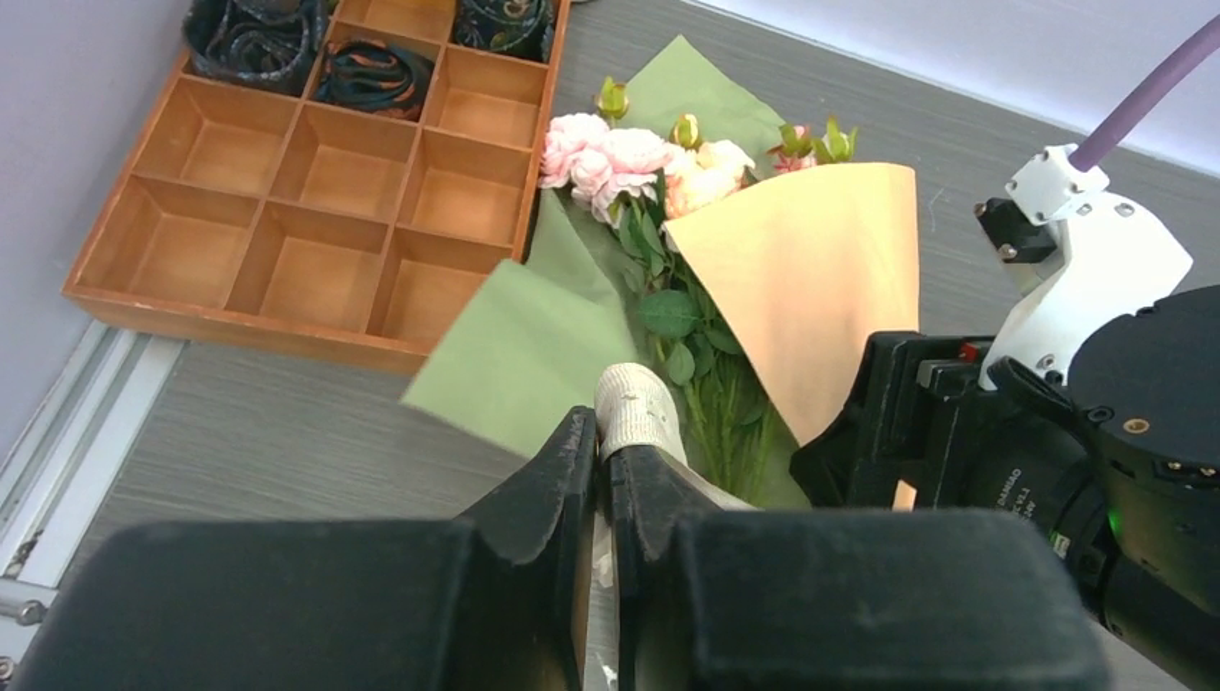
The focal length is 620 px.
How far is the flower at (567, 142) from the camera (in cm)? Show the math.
True size ≈ 6.3 cm
Edges: (539, 180), (589, 113)
Size in the image = sqrt((589 - 539)^2 + (180 - 113)^2) = 84 px
Depth = focal length * true size / size in the image = 620 * 6.3 / 84 = 46.5 cm
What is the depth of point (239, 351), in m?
0.414
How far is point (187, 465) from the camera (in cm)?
38.4
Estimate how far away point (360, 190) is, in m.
0.469
